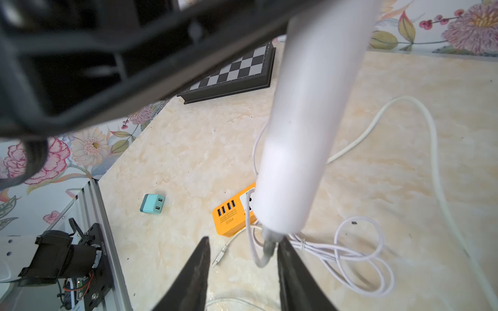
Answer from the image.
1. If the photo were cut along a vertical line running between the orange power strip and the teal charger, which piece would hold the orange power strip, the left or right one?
right
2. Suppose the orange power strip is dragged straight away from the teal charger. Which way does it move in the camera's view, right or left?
right
